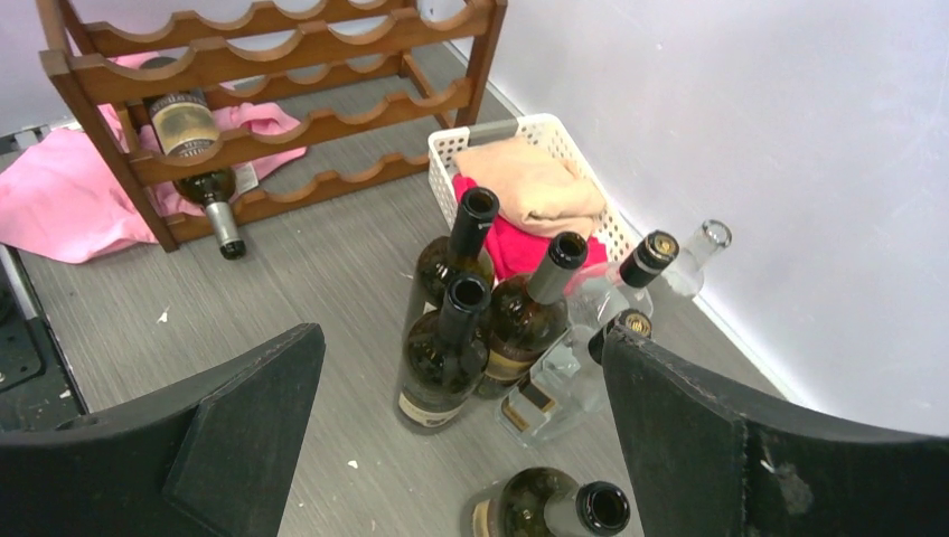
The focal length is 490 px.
Q1. If this photo were flipped vertically, which side would the rack at <93, 83> be on, left or right?
A1. left

Q2. Which side edge of the image is the rack at <93, 83> not close to, left or right?
A2. right

